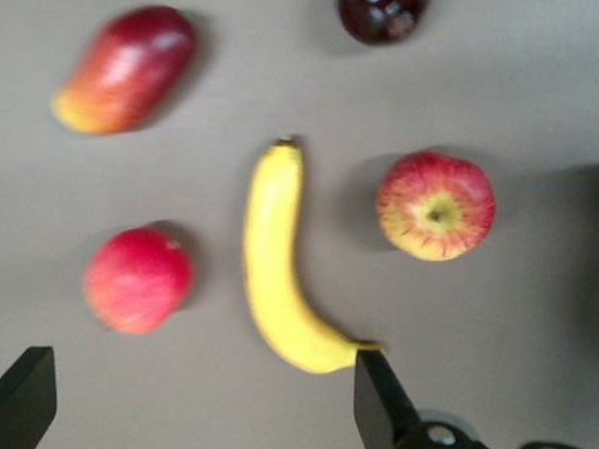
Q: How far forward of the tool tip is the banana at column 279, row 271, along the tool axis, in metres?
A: 0.214 m.
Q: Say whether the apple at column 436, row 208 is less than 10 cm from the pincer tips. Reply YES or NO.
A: NO.
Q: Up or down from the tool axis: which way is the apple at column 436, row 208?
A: Up.
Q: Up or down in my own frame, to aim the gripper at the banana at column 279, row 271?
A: Down.
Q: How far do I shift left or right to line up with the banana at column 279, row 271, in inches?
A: Right 1.6 in.
